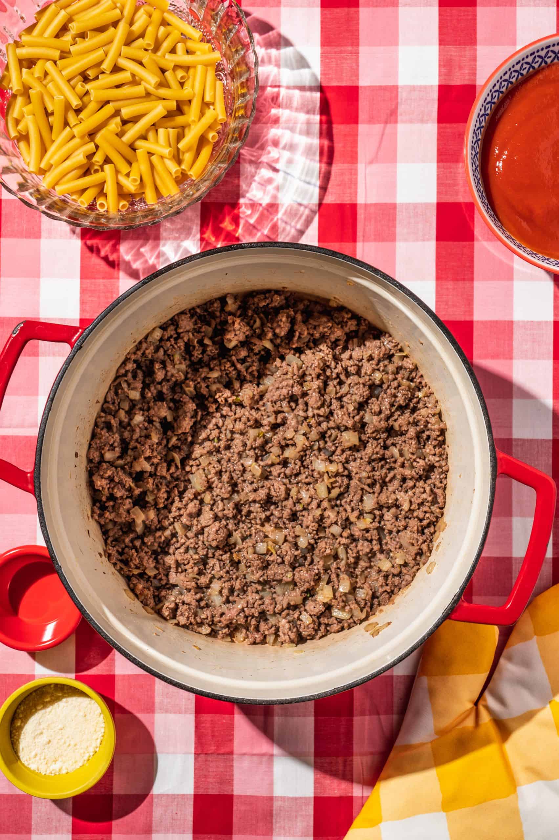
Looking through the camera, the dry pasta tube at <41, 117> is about 57.0cm away.
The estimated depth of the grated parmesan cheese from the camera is 62.5cm.
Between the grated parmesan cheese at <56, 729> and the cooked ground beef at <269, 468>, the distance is 21.9cm.
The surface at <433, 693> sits 62.5cm from the camera.
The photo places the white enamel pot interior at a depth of 58.2cm.
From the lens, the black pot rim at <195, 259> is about 52.7cm away.
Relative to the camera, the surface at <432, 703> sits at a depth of 62.5cm.
